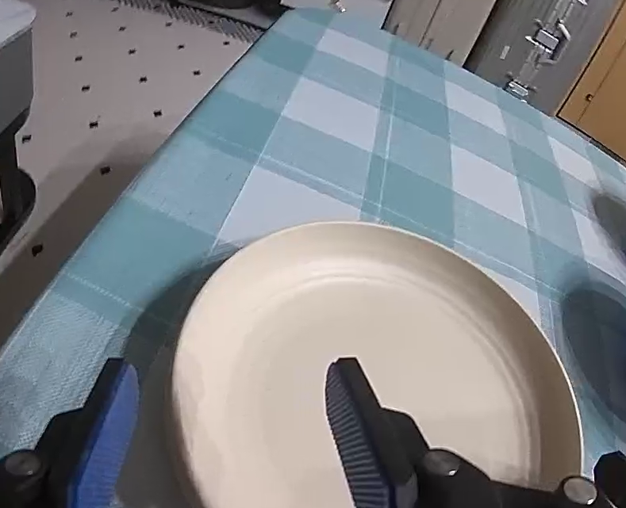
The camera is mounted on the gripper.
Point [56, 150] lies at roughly 81 cm from the camera.
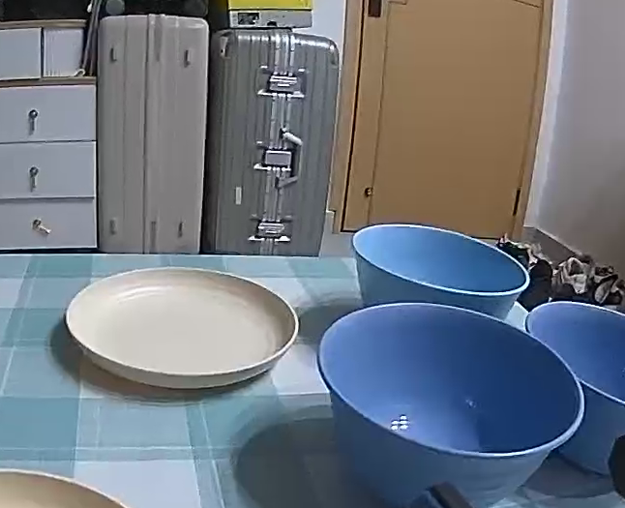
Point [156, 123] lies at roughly 151 cm from the camera.
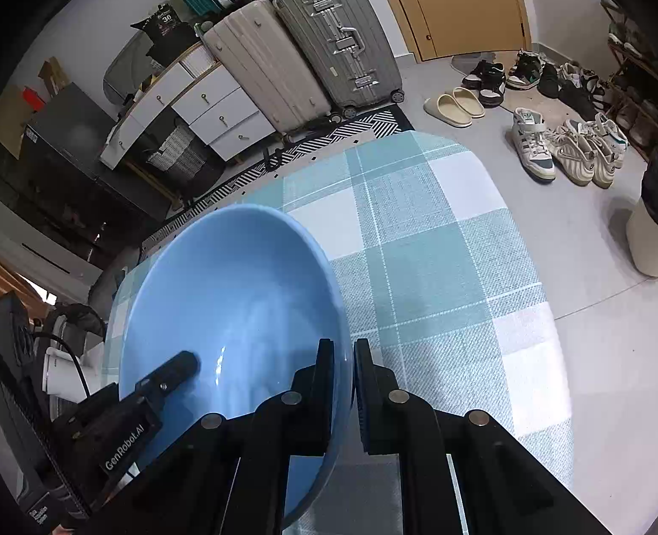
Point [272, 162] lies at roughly 119 cm from the camera.
